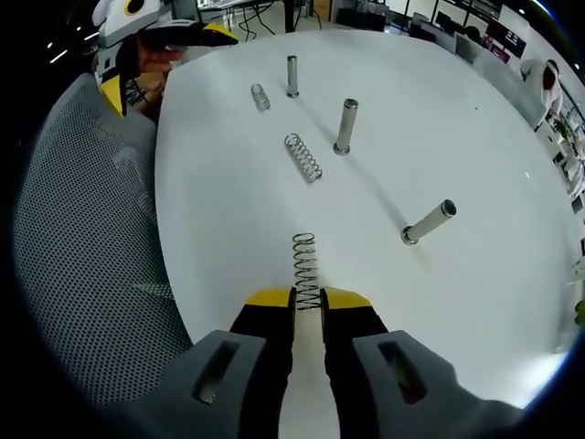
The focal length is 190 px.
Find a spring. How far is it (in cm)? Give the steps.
Location: (304, 261)
Opposite edges: (294, 272), (316, 270)
Apparent size = sqrt((316 - 294)^2 + (272 - 270)^2) = 22 px
Real size: about 1.6 cm
Distance = focal length * real size / apparent size = 190 * 1.6 / 22 = 13.8 cm
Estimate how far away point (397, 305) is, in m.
0.12
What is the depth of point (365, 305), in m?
0.09
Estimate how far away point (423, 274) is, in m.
0.13
